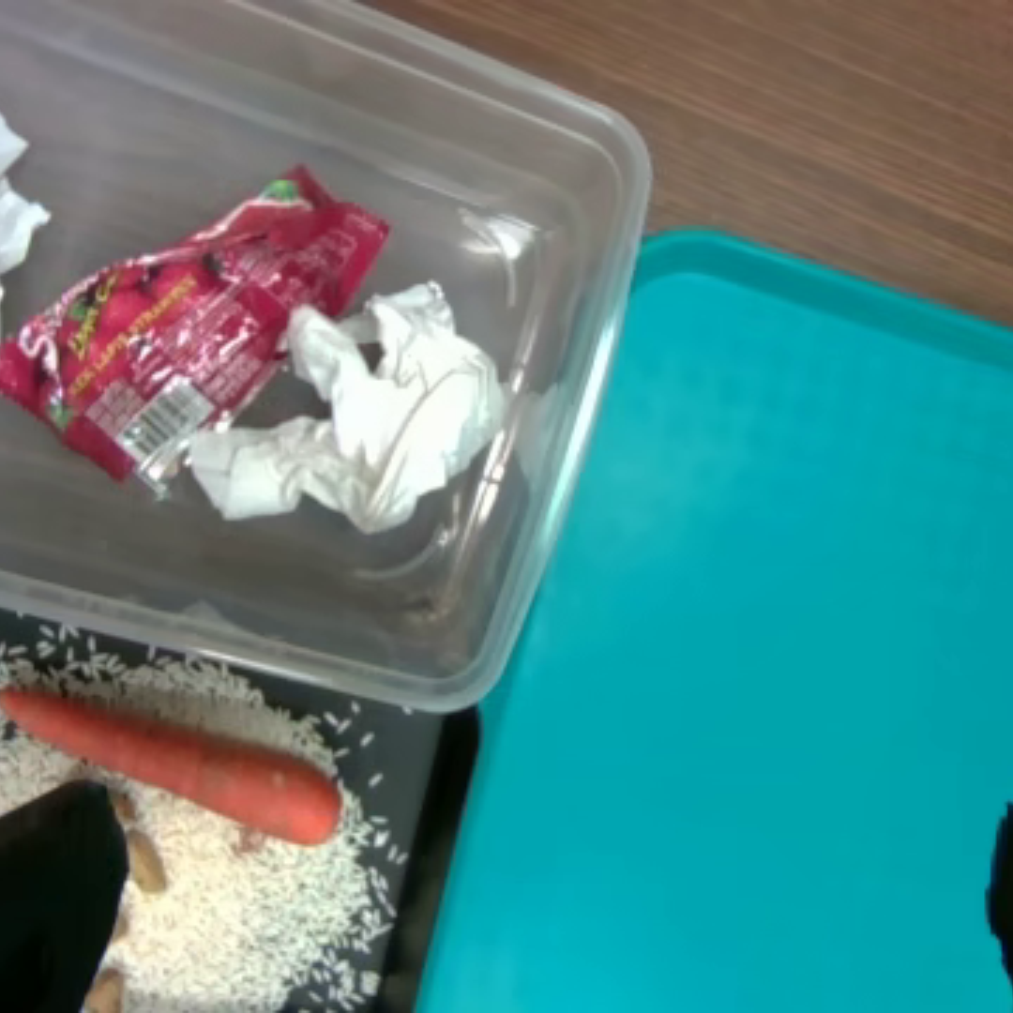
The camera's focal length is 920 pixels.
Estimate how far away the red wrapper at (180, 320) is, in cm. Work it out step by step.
Real span ≈ 12.4 cm
Edge pixels: (59, 438), (320, 186)
Apparent span = sqrt((320 - 59)^2 + (438 - 186)^2) = 363 px
Depth = focal length * real span / apparent span = 920 * 12.4 / 363 = 31.4 cm
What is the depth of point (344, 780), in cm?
36.4
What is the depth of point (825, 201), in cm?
38.8
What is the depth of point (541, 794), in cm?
38.1
